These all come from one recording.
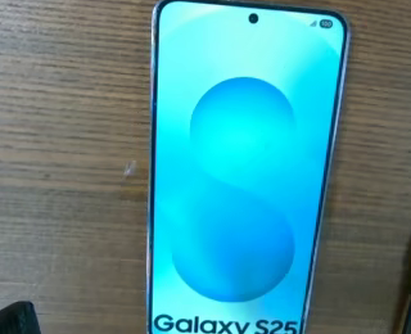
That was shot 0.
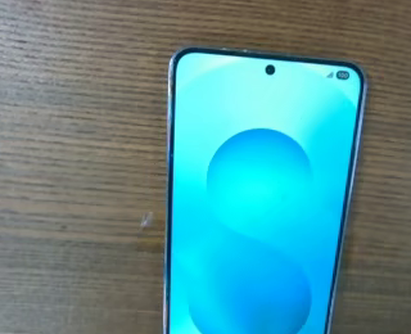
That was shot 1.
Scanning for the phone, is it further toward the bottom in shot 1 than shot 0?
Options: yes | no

yes

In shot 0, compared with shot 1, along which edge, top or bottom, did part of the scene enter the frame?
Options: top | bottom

bottom

